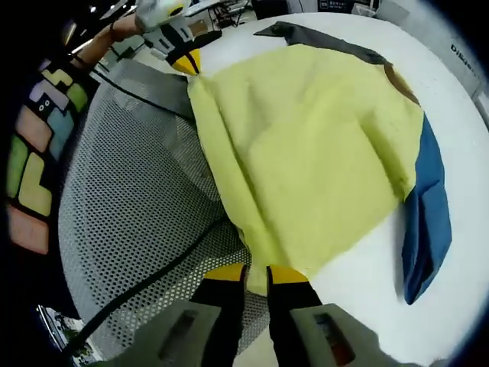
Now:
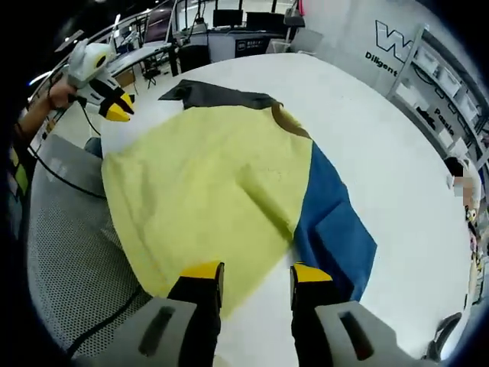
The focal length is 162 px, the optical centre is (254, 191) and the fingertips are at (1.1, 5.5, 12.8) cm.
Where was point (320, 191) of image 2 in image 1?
[428, 163]
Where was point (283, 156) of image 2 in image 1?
[399, 115]
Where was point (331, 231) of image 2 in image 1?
[431, 205]
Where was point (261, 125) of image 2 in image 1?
[376, 78]
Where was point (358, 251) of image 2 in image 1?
[442, 232]
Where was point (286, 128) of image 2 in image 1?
[400, 89]
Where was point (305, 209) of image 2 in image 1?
[416, 175]
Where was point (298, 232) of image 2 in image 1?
[412, 195]
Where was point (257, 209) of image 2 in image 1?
[376, 159]
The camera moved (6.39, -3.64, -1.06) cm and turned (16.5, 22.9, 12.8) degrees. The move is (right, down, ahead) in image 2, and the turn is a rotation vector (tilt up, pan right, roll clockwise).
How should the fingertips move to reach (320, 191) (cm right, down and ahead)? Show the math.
In image 1: (428, 163)
Lens distortion: too large to triangulate
Estimated depth ≈ 22.7 cm
Right of the camera ≈ 9.9 cm
Down from the camera ≈ 0.0 cm
From the fingertips = (right, down, depth) − fingertips = (9.9, 0.0, 22.7) − (1.1, 5.5, 12.8) = (8.8, -5.5, 9.9) cm
Would closing now pinch that exact spot? no
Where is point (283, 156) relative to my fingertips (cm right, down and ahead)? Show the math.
In image 1: (399, 115)
Lens distortion: too large to triangulate
Estimated depth ≈ 25.3 cm
Right of the camera ≈ 4.7 cm
Down from the camera ≈ -5.7 cm
From the fingertips = (right, down, depth) − fingertips = (4.7, -5.7, 25.3) − (1.1, 5.5, 12.8) = (3.6, -11.2, 12.5) cm
Would closing now pinch that exact spot? no
